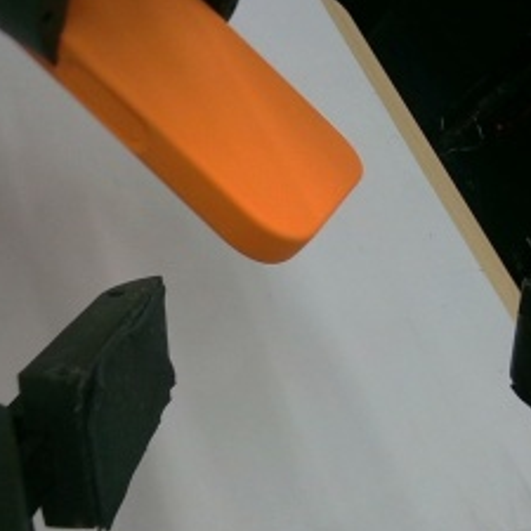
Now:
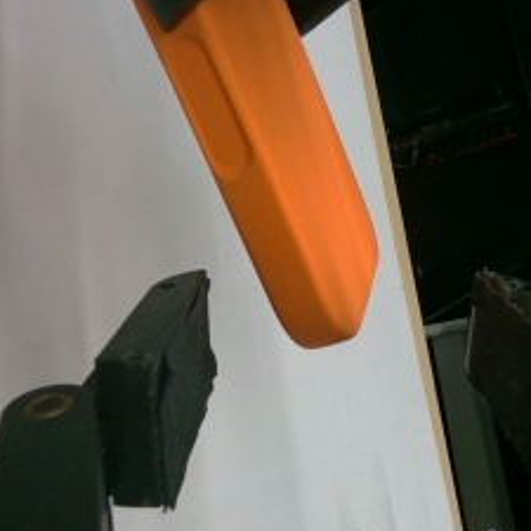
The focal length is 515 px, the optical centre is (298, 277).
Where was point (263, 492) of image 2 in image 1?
[370, 512]
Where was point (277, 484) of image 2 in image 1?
[385, 501]
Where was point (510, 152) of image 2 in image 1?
out of view
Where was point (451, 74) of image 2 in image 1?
[486, 39]
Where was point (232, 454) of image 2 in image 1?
[325, 482]
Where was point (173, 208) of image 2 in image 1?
[203, 273]
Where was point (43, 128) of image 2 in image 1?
[65, 246]
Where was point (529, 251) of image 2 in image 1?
out of view
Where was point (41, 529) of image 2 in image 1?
on the gripper
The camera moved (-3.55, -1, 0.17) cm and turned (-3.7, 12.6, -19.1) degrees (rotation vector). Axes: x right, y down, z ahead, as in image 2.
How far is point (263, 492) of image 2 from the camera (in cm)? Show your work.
Same point in image 1: (370, 512)
Lens distortion: small
Corrected for the turn = (370, 512) rotated by (3.7, -12.6, 19.1) degrees = (184, 467)
Disparity in x = 184 − 263 = -79 px
Pixels from centre = 184 − 298 = -114 px
Depth = (focal length × move right − pixels from centre × move ahead) ÷ disparity = (515 × (-3.55) − (-114) × 0.17) ÷ (-79) = (-1828.25 − (-19.38)) ÷ (-79) = -1808.87 ÷ (-79) = 22.9 cm
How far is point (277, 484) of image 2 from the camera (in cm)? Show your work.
Same point in image 1: (385, 501)
Lens distortion: small
Corrected for the turn = (385, 501) rotated by (3.7, -12.6, 19.1) degrees = (201, 461)
Disparity in x = 201 − 277 = -76 px
Pixels from centre = 201 − 298 = -97 px
Depth = (focal length × move right − pixels from centre × move ahead) ÷ disparity = (515 × (-3.55) − (-97) × 0.17) ÷ (-76) = (-1828.25 − (-16.49)) ÷ (-76) = -1811.76 ÷ (-76) = 23.8 cm
